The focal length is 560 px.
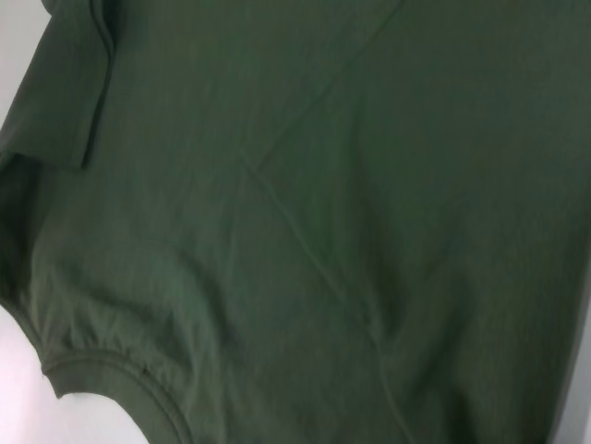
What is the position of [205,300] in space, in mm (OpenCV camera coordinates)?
(-52, 42, 307)

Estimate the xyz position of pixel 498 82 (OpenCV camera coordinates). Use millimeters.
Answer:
(78, -56, 222)

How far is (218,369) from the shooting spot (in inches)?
11.40

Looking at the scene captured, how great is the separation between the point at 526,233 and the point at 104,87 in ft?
1.121

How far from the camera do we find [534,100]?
21.1cm

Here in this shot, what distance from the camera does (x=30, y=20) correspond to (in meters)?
0.562

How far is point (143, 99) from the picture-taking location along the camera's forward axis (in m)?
0.391

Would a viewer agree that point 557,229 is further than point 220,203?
No

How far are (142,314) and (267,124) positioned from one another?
0.452ft

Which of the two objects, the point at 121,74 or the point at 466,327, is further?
the point at 121,74

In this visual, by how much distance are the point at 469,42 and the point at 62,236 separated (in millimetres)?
323

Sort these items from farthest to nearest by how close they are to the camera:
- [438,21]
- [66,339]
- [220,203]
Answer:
[66,339] > [220,203] > [438,21]

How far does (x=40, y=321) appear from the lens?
0.416 meters

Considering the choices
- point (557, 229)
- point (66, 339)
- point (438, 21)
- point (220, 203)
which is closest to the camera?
point (557, 229)

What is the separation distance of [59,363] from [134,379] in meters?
0.083

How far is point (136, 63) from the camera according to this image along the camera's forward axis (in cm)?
40.7

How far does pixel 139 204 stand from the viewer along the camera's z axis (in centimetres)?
36.7

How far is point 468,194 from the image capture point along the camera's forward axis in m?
0.220

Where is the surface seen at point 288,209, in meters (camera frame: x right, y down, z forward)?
(-0.006, -0.007, 0.281)

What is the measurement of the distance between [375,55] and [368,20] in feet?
0.065

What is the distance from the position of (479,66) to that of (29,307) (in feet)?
1.211

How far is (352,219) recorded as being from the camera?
25.4 cm

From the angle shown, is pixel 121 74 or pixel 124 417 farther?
pixel 121 74
